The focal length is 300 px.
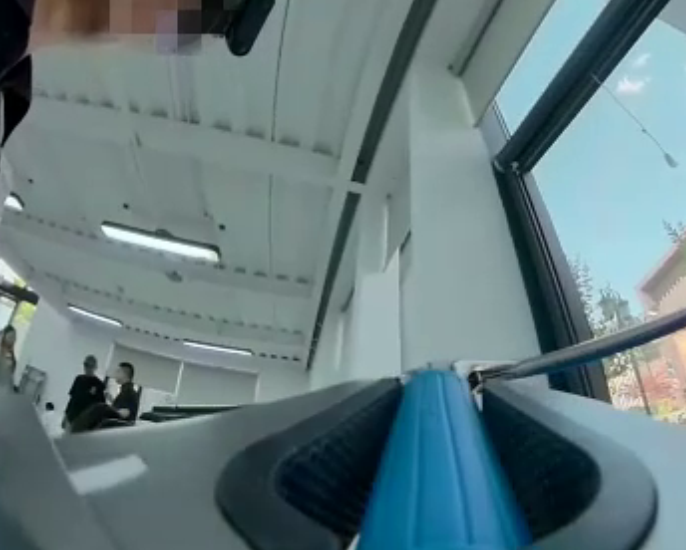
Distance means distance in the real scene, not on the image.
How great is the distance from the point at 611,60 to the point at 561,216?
424 millimetres

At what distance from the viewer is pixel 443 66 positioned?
110.0 centimetres

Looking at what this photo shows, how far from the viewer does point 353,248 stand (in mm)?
2577

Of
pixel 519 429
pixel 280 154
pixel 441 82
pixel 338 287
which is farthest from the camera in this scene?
pixel 338 287

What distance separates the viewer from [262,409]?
85 millimetres

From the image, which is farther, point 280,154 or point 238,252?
point 238,252

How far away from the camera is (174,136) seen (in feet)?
6.459

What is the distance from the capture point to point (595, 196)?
545 mm

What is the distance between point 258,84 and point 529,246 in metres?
1.817

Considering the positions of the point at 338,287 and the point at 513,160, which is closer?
the point at 513,160

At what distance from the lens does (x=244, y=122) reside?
76.36 inches

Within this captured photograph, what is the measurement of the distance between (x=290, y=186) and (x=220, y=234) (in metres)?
1.094

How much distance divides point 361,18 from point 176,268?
3.066m

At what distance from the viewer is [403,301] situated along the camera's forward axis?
1492 millimetres

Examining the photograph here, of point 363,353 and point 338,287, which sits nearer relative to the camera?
point 363,353

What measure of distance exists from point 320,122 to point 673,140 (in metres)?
1.889

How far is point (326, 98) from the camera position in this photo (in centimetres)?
170.0

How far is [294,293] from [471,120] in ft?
10.126

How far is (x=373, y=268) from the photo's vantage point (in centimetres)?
161.9

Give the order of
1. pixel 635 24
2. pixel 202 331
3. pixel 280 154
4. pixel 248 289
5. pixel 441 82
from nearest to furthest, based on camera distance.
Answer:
pixel 635 24
pixel 441 82
pixel 280 154
pixel 248 289
pixel 202 331

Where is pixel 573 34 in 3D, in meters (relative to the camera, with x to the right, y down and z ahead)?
(0.639, -0.725, 0.542)

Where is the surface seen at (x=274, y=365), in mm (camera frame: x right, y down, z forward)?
(-1176, 1507, 5223)

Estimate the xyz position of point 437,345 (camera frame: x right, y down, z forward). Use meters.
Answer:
(0.156, 0.125, 0.496)
